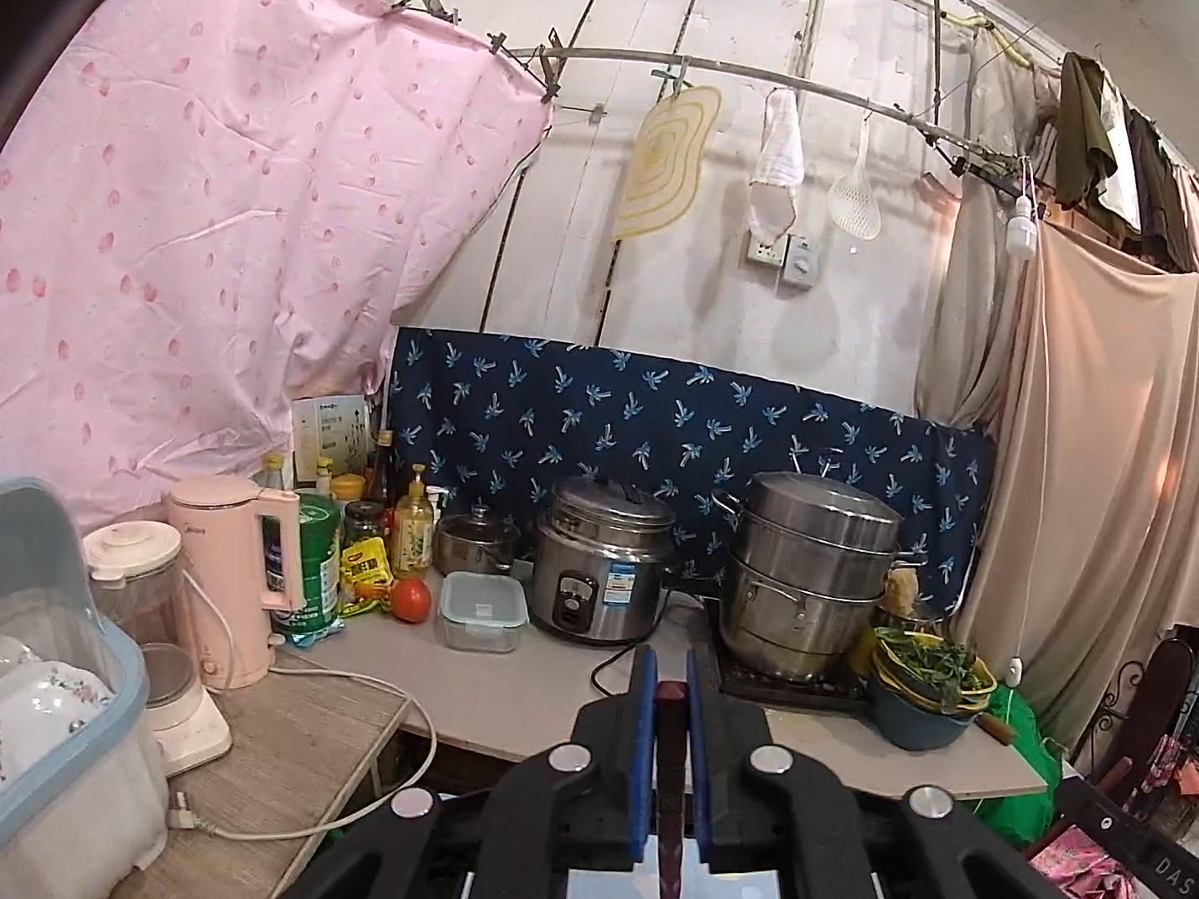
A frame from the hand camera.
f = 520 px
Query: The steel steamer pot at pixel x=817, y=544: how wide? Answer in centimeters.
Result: Looks like 27.7 centimeters.
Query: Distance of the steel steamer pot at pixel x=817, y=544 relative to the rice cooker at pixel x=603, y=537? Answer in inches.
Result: Around 13.6 inches.
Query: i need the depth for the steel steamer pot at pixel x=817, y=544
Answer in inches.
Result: Roughly 30.1 inches.
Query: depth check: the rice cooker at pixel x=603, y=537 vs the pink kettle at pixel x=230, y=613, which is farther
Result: The more distant is the rice cooker.
